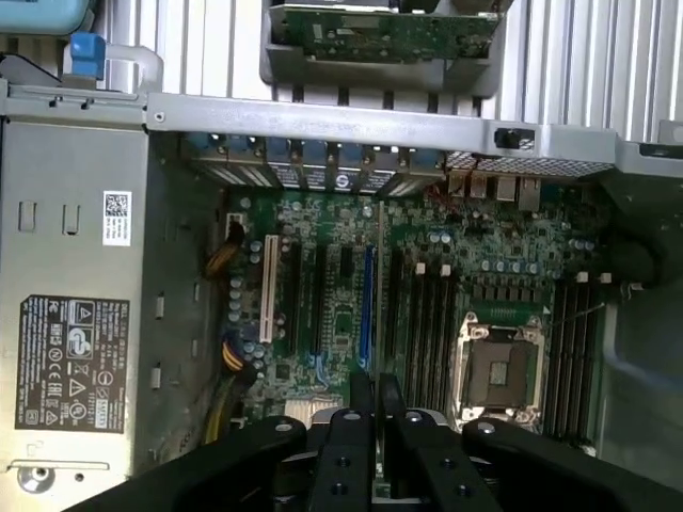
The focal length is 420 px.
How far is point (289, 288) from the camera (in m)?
0.345
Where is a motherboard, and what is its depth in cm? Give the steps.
Pixel: (430, 288)
Endpoints: (227, 294), (589, 308)
Apparent span = √((589 - 227)² + (308 - 294)²) = 362 px
True span ≈ 30.4 cm
Depth = focal length · true span / apparent span = 420 · 30.4 / 362 = 35.3 cm
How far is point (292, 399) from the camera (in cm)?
34.7
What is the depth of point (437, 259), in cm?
34.7
